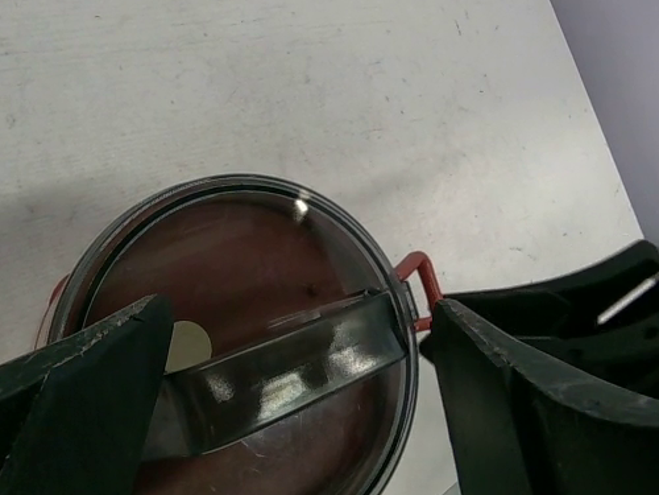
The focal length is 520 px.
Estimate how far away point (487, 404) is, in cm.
10.0
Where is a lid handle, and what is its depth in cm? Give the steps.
Position in the image: (216, 401)
Endpoints: (254, 345), (283, 418)
Size in pixels = √((283 − 254)² + (418 − 345)²) = 79 px
Real size ≈ 2.3 cm
Depth = focal length × real size / size in pixels = 520 × 2.3 / 79 = 15.1 cm
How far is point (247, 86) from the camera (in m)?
0.382
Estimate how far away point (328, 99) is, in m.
0.418
